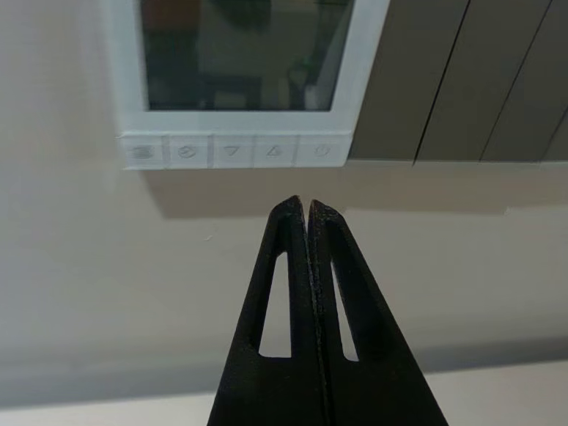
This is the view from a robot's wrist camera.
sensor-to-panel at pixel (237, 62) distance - 0.16m
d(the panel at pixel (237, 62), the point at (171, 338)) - 0.19m
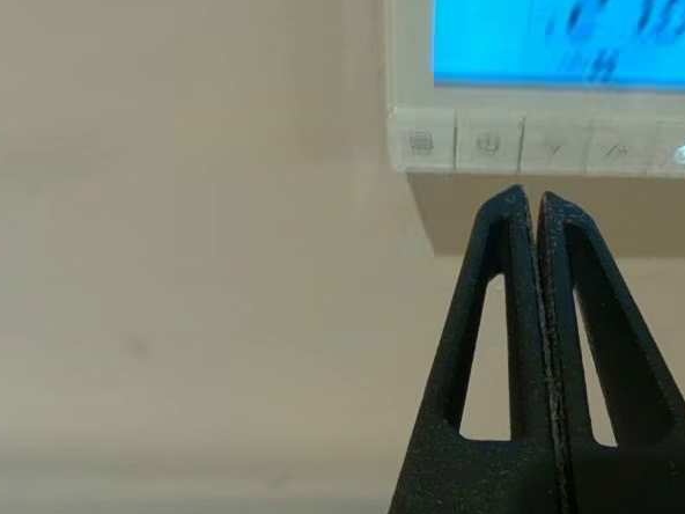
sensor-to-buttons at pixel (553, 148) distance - 0.18m
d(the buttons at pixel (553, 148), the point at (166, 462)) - 0.21m
